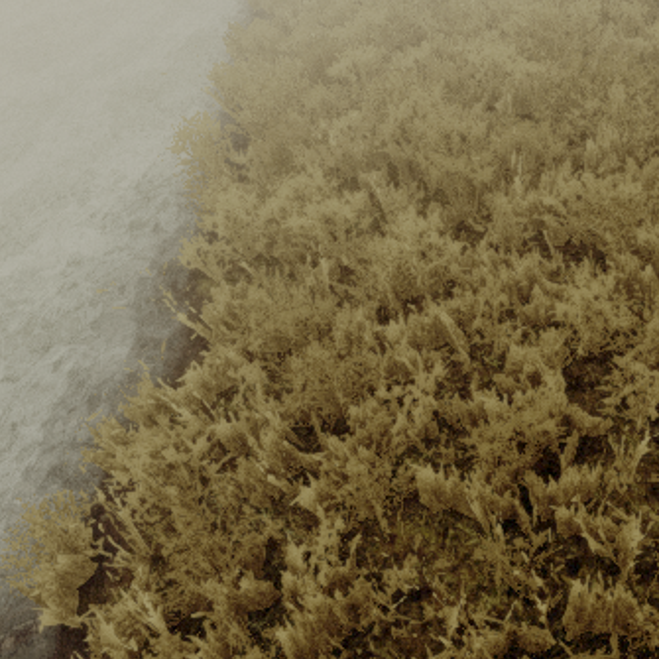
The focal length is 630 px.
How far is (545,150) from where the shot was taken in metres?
4.59

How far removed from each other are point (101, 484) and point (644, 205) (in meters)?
4.03

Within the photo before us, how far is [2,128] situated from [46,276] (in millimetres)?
5291

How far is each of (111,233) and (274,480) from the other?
4325 millimetres

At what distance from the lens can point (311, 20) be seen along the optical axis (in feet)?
28.3

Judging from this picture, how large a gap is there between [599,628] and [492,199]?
2.90m

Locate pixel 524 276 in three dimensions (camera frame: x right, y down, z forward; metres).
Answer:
(1.32, -0.37, 4.15)

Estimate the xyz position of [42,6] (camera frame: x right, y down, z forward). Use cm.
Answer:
(-784, -888, 1677)

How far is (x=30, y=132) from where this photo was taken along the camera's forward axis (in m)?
9.97

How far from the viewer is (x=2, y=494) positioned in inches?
186

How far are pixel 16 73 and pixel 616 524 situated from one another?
45.1 feet

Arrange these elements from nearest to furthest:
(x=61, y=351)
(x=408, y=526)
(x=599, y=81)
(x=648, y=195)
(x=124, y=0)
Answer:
(x=408, y=526)
(x=648, y=195)
(x=599, y=81)
(x=61, y=351)
(x=124, y=0)

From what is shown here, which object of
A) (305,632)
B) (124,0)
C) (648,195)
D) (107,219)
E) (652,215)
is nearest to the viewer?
(305,632)

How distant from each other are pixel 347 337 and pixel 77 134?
7031 mm

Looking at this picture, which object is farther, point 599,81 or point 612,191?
point 599,81

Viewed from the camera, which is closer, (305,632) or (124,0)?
(305,632)

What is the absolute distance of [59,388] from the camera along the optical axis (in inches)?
210

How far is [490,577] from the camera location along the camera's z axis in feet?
10.4

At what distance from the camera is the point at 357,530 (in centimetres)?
357

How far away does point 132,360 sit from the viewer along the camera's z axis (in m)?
5.23

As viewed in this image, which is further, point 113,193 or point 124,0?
point 124,0

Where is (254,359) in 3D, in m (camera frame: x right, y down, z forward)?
(-0.53, 0.19, 4.65)

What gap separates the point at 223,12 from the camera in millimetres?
11526
